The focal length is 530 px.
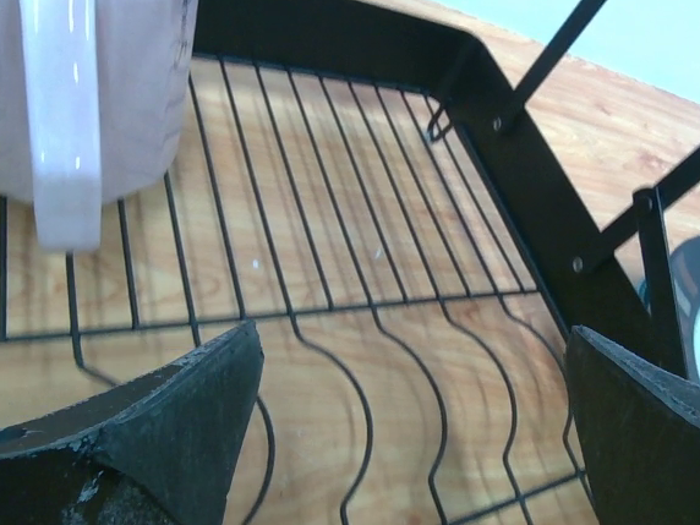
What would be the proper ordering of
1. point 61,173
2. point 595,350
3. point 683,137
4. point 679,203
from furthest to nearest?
point 683,137
point 679,203
point 61,173
point 595,350

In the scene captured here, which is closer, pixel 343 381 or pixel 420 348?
pixel 343 381

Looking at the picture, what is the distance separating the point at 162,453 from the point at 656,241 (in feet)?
0.64

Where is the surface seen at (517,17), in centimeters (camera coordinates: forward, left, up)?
(50.7, -16.5, 24.1)

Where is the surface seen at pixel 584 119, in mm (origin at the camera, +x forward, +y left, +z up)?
(462, -215, 131)

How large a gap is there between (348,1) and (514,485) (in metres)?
0.26

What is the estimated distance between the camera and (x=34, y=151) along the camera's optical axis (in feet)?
0.47

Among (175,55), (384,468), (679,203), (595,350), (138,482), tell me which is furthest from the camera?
(679,203)

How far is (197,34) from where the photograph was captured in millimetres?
284

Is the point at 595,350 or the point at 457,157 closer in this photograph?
the point at 595,350

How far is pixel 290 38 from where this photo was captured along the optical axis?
0.976 ft

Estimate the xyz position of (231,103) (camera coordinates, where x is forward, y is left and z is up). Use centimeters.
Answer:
(29.8, 6.2, 8.6)

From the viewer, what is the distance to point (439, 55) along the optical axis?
12.67 inches

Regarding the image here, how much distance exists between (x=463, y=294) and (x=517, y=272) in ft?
0.16

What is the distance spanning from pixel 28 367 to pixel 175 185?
0.10 m

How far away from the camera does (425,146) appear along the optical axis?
1.128 feet

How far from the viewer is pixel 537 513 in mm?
219

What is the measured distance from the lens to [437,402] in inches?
9.24

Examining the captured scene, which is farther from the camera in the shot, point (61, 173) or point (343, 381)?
point (343, 381)

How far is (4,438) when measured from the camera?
0.08m

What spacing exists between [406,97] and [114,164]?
232 millimetres

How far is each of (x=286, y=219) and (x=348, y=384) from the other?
8.9 cm

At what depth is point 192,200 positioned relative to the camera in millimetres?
253
